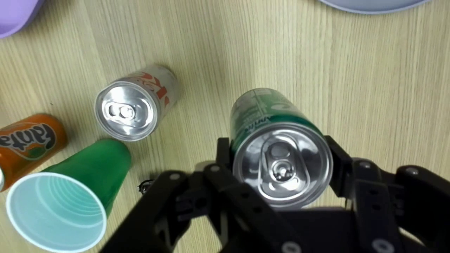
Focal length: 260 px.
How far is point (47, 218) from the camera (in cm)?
26.1
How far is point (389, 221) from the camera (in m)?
0.08
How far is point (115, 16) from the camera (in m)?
0.30
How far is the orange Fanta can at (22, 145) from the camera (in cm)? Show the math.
True size ≈ 5.3 cm
Opposite edges: (8, 125), (38, 166)
Apparent size = √((38 − 8)² + (166 − 125)²) = 51 px
Depth = focal length × true size ÷ apparent size = 260 × 5.3 ÷ 51 = 27.0 cm
